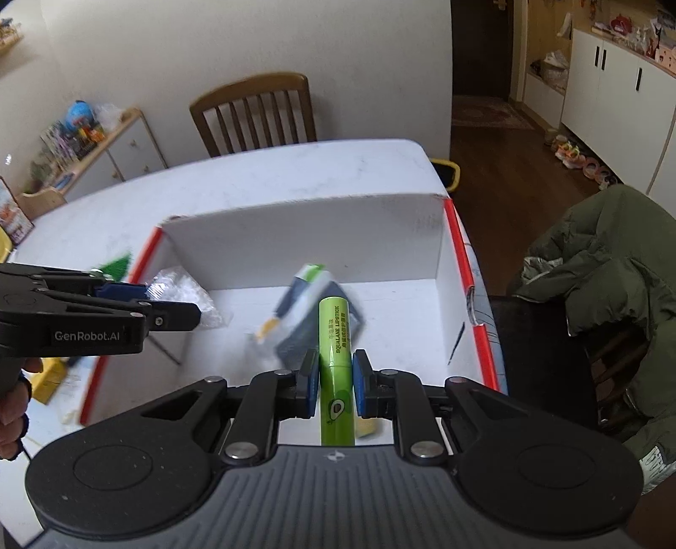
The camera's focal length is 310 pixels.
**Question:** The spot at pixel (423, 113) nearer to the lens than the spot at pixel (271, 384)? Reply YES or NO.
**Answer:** NO.

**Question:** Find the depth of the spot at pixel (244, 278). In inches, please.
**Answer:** 13.2

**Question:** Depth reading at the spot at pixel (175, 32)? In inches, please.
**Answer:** 31.1

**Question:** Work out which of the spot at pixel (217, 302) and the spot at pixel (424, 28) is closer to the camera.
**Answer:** spot at pixel (217, 302)

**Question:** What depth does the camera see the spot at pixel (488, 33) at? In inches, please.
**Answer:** 71.3

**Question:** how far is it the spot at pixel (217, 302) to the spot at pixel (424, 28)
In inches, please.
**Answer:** 45.0

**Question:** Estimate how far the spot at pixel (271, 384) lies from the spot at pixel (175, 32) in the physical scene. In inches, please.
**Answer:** 52.2

